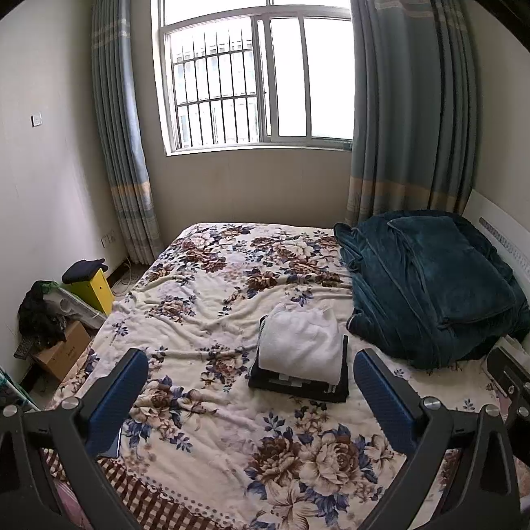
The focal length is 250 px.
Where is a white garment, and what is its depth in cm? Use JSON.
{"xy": [300, 341], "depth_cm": 67.8}
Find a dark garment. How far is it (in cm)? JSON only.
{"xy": [83, 269], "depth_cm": 136.5}
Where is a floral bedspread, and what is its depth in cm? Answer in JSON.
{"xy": [214, 453], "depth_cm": 47.8}
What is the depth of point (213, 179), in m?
1.627
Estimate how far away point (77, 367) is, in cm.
69.3
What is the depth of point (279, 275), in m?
1.066
